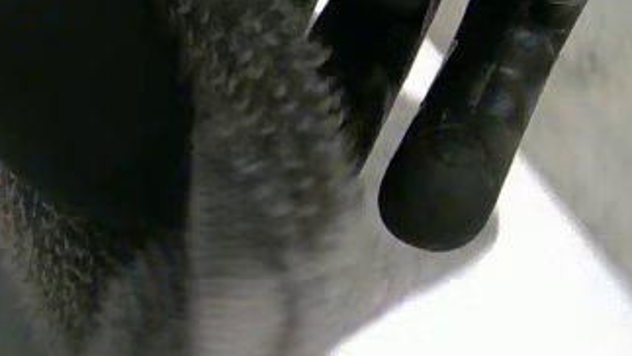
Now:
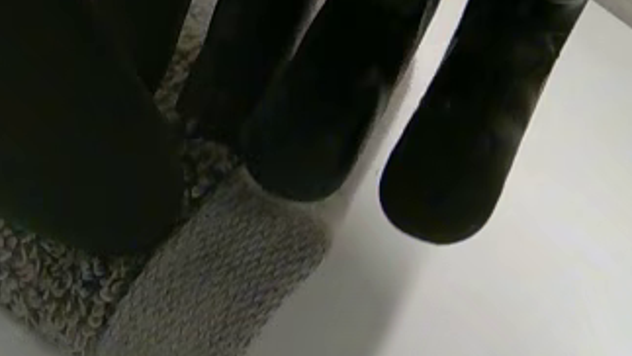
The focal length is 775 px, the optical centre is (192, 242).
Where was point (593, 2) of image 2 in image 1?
out of view
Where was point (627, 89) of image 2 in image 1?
out of view
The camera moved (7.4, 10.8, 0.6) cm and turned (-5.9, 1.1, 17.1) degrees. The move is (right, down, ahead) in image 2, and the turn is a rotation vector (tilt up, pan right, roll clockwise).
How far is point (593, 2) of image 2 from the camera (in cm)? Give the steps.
Same point in image 1: out of view, so can't triangulate
Depth: about 54.2 cm
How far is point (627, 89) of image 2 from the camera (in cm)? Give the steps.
Same point in image 1: out of view, so can't triangulate
Depth: about 45.7 cm
